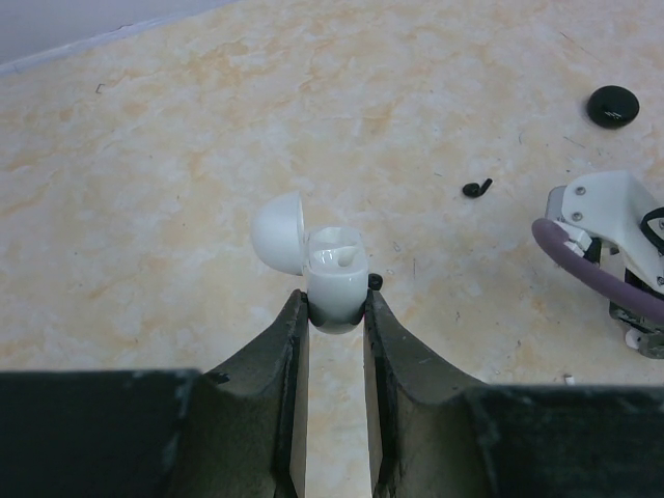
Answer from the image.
Please report the distance between the lens and the point at x=222, y=149. (in centimeters)
Answer:
41.8 cm
Please report the distance between the lens and the point at x=354, y=42. (in centimeters)
Answer:
48.1 cm
Please report the distance between the lens and the point at x=122, y=138. (in centimeters)
Answer:
42.5 cm
